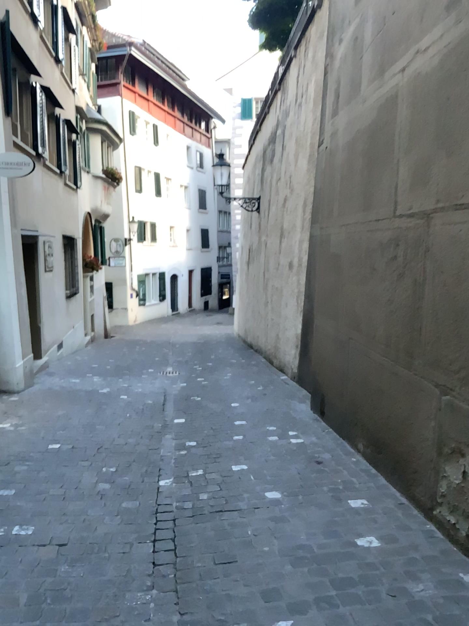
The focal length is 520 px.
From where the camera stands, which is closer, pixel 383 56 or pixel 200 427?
pixel 383 56

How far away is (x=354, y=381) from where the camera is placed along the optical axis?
158 inches

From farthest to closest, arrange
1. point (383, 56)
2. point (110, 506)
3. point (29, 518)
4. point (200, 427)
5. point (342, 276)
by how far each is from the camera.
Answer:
1. point (200, 427)
2. point (342, 276)
3. point (383, 56)
4. point (110, 506)
5. point (29, 518)

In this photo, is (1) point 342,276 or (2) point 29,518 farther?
(1) point 342,276

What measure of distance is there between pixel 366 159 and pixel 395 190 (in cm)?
65

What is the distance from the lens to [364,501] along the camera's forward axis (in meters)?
2.98

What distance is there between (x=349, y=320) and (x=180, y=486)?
182 centimetres

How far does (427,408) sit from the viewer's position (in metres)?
2.78

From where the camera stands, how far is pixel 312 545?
2.50 meters

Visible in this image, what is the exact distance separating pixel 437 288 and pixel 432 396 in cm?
56

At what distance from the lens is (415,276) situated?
2.97 m

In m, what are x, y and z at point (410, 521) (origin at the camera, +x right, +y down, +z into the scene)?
(0.92, 1.12, 2.71)

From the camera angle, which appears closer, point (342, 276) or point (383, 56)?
point (383, 56)

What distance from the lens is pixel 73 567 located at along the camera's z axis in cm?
234

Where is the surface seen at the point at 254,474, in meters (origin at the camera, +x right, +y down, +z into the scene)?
(0.14, 1.12, 3.48)

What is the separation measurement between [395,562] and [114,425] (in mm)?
2959

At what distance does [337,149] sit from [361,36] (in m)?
0.87

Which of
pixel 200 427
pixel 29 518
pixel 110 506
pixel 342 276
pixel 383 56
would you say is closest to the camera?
pixel 29 518

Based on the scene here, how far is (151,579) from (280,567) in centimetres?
57

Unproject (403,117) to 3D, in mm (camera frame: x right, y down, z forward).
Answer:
(1021, -1136, 3139)

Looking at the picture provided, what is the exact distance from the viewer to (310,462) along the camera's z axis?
3695 millimetres

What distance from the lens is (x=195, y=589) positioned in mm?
2176

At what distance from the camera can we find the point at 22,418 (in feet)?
15.4
